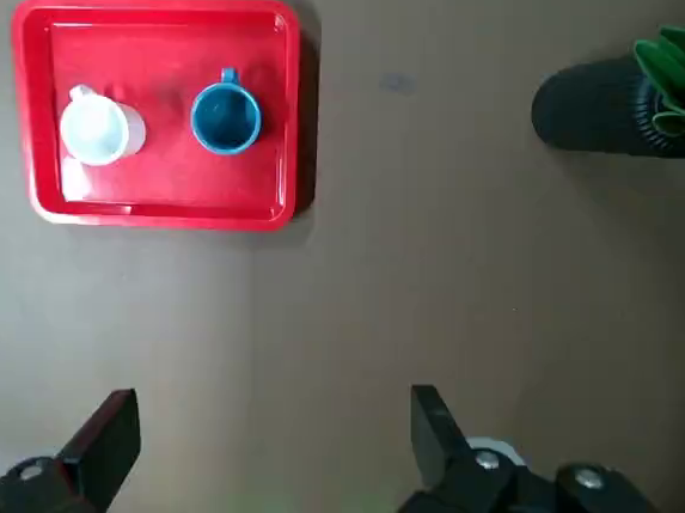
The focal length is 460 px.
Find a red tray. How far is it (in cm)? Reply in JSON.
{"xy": [159, 196], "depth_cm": 59.1}
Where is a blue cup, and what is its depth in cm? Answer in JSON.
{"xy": [226, 120], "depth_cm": 56.0}
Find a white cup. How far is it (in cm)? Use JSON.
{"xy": [101, 130], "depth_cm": 54.5}
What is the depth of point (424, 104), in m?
0.552
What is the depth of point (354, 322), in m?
0.613
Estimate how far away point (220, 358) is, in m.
0.633
